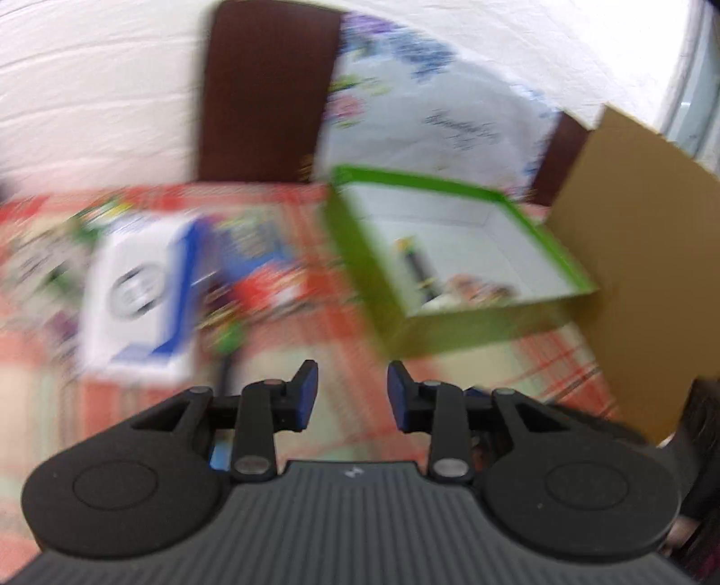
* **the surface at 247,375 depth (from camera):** 0.222 m
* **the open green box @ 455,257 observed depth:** 0.406 m
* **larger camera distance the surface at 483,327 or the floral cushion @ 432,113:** The floral cushion @ 432,113
